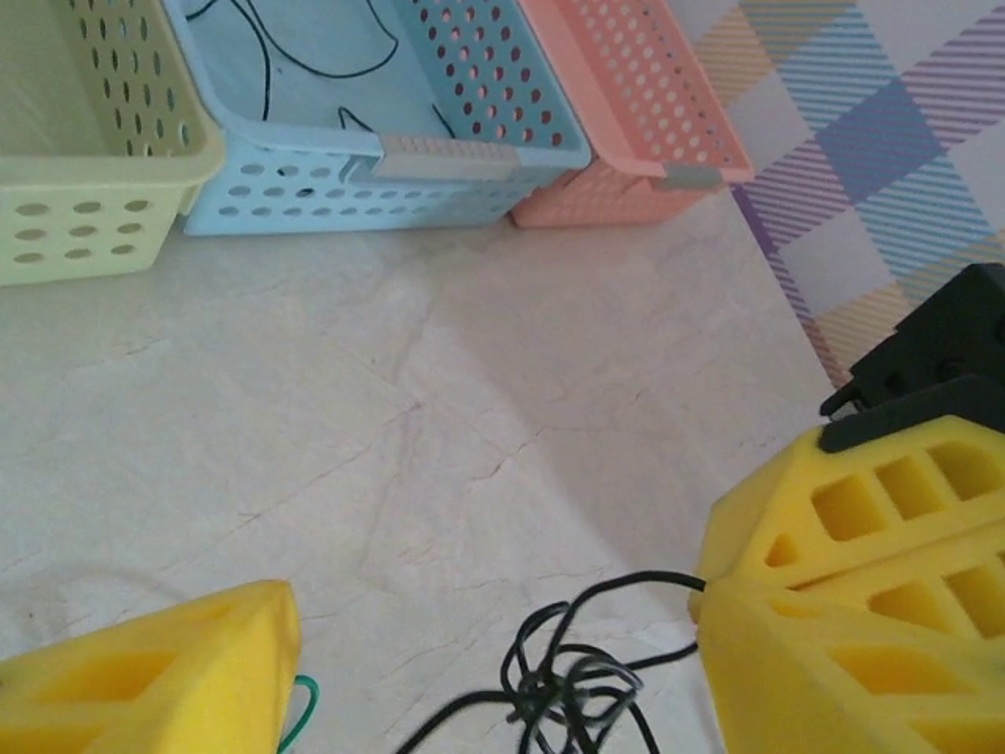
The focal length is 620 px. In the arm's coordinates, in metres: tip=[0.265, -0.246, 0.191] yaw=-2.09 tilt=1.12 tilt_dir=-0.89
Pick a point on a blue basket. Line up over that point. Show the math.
Blue basket: pixel (468, 74)
Going straight down, the gripper lands at: (202, 687)
Offset right in the picture ≈ 0.069 m
Offset up in the picture ≈ 0.345 m
Picture right, in the arm's axes = (cos(yaw), sin(yaw)) = (cos(-2.09), sin(-2.09)) = (-0.496, -0.868)
Picture up, in the arm's axes = (-sin(yaw), cos(yaw)) = (0.868, -0.496)
Move = offset right · picture right + offset up · picture up = 0.069 · (-0.496, -0.868) + 0.345 · (0.868, -0.496) = (0.265, -0.231) m
Goal = tip + move = (0.265, -0.246) + (0.265, -0.231) = (0.530, -0.477) m
Distance to move = √(0.265² + (-0.231)²) = 0.352 m
Already lined up (within 0.02 m)? 0.352 ≥ 0.02, so no
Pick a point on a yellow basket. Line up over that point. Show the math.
Yellow basket: pixel (110, 142)
Going straight down, the gripper lands at: (202, 687)
Offset right in the picture ≈ -0.087 m
Offset up in the picture ≈ 0.200 m
Picture right, in the arm's axes = (cos(yaw), sin(yaw)) = (cos(-2.09), sin(-2.09)) = (-0.496, -0.868)
Picture up, in the arm's axes = (-sin(yaw), cos(yaw)) = (0.868, -0.496)
Move = offset right · picture right + offset up · picture up = -0.087 · (-0.496, -0.868) + 0.200 · (0.868, -0.496) = (0.217, -0.024) m
Goal = tip + move = (0.265, -0.246) + (0.217, -0.024) = (0.482, -0.270) m
Distance to move = √(0.217² + (-0.024)²) = 0.218 m
Already lined up (within 0.02 m)? 0.218 ≥ 0.02, so no
